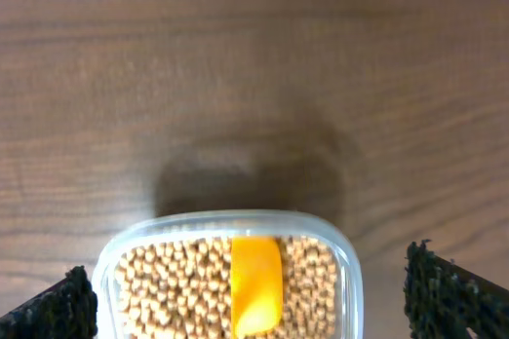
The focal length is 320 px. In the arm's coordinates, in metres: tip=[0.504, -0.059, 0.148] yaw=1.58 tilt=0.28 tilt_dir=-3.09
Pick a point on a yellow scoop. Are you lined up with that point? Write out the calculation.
Yellow scoop: pixel (256, 263)
Where the gripper would land: (240, 211)
Gap right in the picture ≈ 0.010 m
Gap up in the picture ≈ -0.031 m
Picture right, in the arm's axes = (cos(yaw), sin(yaw)) = (cos(1.58), sin(1.58)) = (-0.009, 1.000)
Picture up, in the arm's axes = (-sin(yaw), cos(yaw)) = (-1.000, -0.009)
Move = gap right × picture right + gap up × picture up = 0.010 × (-0.009, 1.000) + (-0.031) × (-1.000, -0.009) = (0.031, 0.010) m
New position = tip + move = (0.504, -0.059) + (0.031, 0.010) = (0.535, -0.049) m
Length of the move = √(0.031² + 0.010²) = 0.033 m
Lined up (within 0.02 m)? 0.033 ≥ 0.02, so no
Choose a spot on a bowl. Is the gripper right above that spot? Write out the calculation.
Bowl: pixel (196, 225)
Where the gripper would land: (240, 211)
Gap right in the picture ≈ -0.025 m
Gap up in the picture ≈ -0.007 m
Picture right, in the arm's axes = (cos(yaw), sin(yaw)) = (cos(1.58), sin(1.58)) = (-0.009, 1.000)
Picture up, in the arm's axes = (-sin(yaw), cos(yaw)) = (-1.000, -0.009)
Move = gap right × picture right + gap up × picture up = -0.025 × (-0.009, 1.000) + (-0.007) × (-1.000, -0.009) = (0.007, -0.025) m
New position = tip + move = (0.504, -0.059) + (0.007, -0.025) = (0.511, -0.084) m
Length of the move = √(0.007² + (-0.025)²) = 0.026 m
Lined up (within 0.02 m)? 0.026 ≥ 0.02, so no
